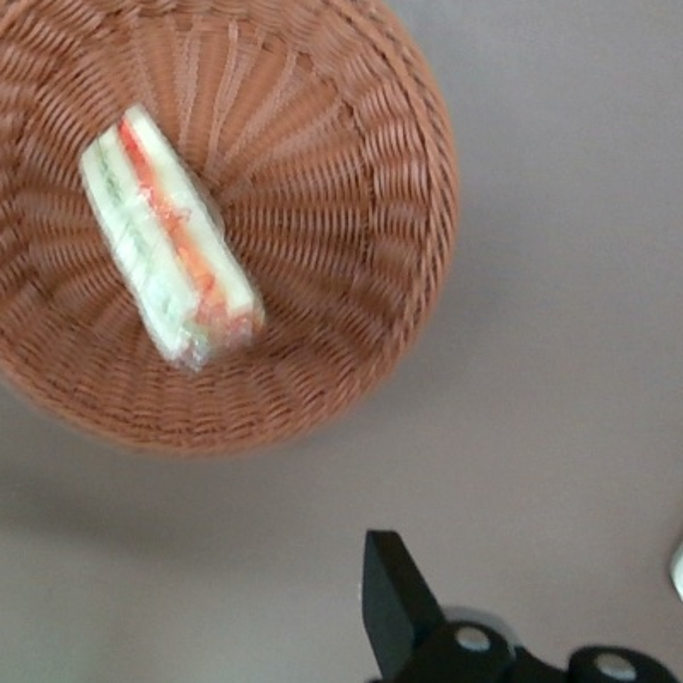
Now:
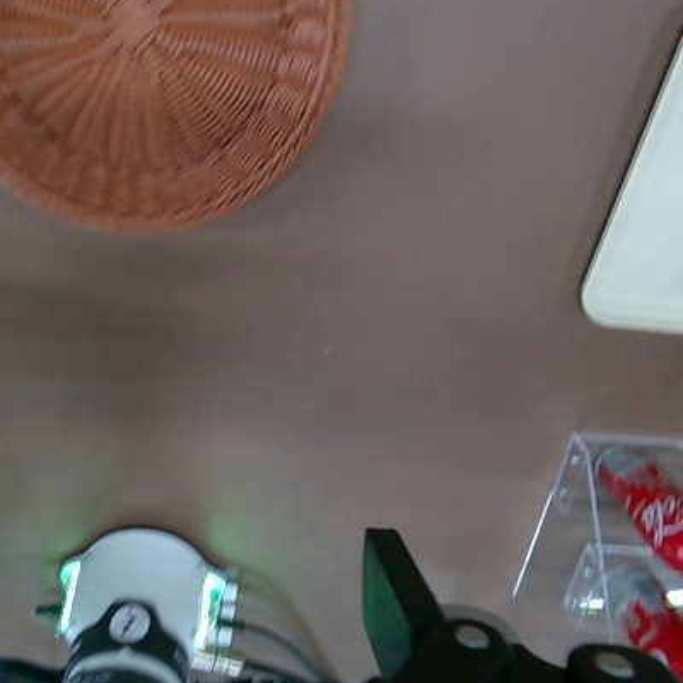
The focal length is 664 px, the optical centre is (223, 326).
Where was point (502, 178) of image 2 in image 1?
[596, 432]
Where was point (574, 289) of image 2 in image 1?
[662, 561]
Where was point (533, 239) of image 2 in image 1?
[623, 503]
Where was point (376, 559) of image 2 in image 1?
on the gripper
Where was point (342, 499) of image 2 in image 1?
out of view
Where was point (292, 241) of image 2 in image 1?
[337, 468]
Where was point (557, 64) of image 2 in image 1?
[677, 318]
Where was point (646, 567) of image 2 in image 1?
out of view
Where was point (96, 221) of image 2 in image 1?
[110, 434]
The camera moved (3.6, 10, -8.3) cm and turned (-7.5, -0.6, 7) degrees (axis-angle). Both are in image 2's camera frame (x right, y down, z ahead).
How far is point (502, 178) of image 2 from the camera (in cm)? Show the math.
In image 1: (596, 432)
Lens distortion: small
Without the rotation = (596, 432) rotated by (7.5, 0.6, -7) degrees = (607, 298)
Disparity in y = 298 - 178 = 120 px
Pixels from centre = 298 - 326 = -28 px
Depth = (focal length · move down - pixels from centre · move ahead) / disparity = (664 · 10 - (-28) · (-8.3)) / 120 = (6640 - 232.4) / 120 = 6407.6 / 120 = 53.4 cm
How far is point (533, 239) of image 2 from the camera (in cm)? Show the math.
In image 1: (623, 503)
Lens distortion: small
Without the rotation = (623, 503) rotated by (7.5, 0.6, -7) degrees = (637, 364)
Disparity in y = 364 - 239 = 125 px
Pixels from centre = 364 - 326 = 38 px
Depth = (focal length · move down - pixels from centre · move ahead) / disparity = (664 · 10 - 38 · (-8.3)) / 125 = (6640 - (-315.4)) / 125 = 6955.4 / 125 = 55.6 cm
